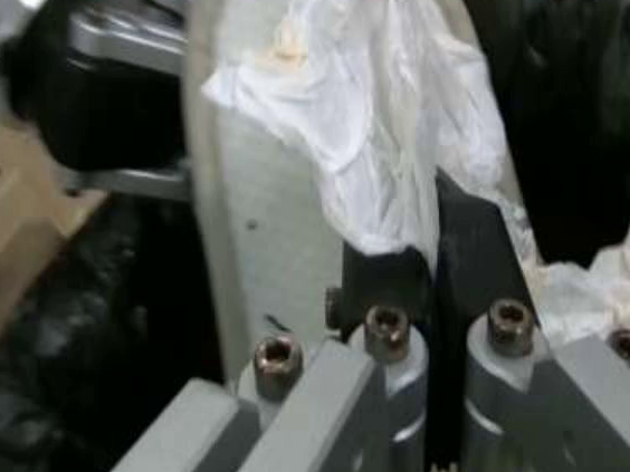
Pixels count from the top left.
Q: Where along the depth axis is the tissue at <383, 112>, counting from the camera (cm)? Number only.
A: 11.3
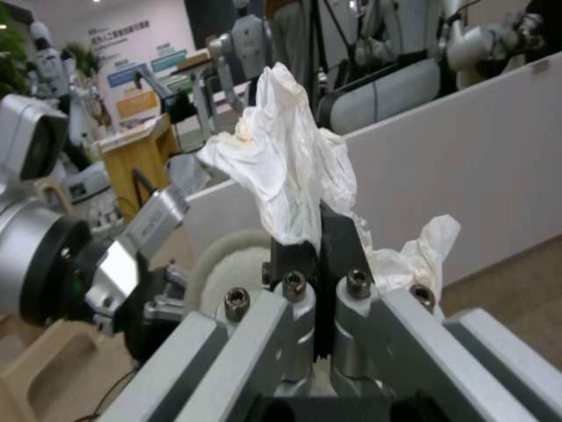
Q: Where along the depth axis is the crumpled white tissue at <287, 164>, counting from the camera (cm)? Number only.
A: 11.3
